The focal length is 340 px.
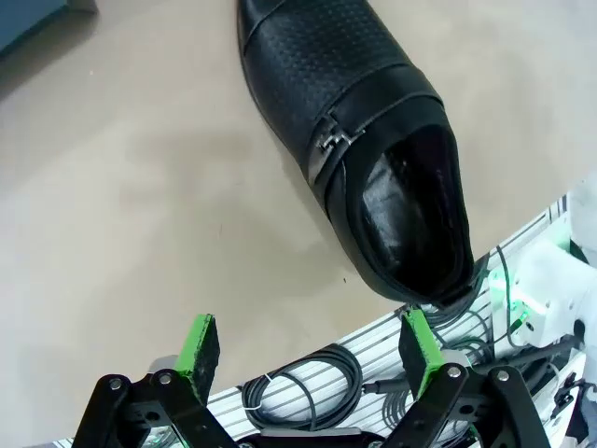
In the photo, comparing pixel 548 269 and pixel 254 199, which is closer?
pixel 254 199

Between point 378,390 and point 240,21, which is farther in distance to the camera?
point 378,390

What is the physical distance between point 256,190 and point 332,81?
98mm

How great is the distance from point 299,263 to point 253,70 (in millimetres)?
143

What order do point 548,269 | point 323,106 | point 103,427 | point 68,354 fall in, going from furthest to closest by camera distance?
point 548,269 → point 68,354 → point 323,106 → point 103,427

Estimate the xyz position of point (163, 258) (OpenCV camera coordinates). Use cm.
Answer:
(-9.8, 2.3, 23.3)

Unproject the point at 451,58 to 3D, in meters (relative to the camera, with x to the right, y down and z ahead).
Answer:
(0.130, -0.143, 0.241)

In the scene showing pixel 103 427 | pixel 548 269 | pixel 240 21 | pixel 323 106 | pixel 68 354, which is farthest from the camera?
pixel 548 269

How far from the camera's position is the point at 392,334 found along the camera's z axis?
0.472 metres

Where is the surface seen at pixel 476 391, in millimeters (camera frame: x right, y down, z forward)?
(56, 51, 86)

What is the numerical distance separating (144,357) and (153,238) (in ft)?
0.345

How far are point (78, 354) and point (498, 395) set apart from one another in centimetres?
30.0

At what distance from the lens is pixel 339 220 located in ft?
0.605

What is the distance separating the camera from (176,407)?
0.264 ft

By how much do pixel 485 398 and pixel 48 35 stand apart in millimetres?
325

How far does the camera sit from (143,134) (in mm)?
209

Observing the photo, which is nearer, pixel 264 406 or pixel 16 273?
pixel 16 273

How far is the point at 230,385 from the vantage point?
0.272 m

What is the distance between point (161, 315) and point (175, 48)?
0.197 metres

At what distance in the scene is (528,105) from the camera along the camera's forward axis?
0.268 metres

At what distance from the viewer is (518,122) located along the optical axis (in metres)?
0.270

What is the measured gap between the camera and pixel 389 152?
0.184 metres

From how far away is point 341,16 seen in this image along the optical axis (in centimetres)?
16.9
